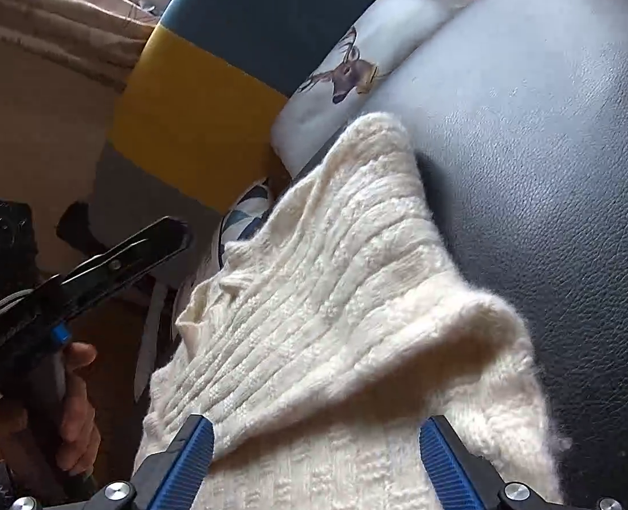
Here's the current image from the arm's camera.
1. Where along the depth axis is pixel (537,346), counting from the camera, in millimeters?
103 mm
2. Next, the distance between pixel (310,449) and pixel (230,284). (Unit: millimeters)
190 mm
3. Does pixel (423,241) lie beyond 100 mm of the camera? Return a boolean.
True
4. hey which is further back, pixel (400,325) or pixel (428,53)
Pixel (428,53)
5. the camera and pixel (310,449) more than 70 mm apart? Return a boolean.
True
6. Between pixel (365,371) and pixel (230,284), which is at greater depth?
Pixel (230,284)
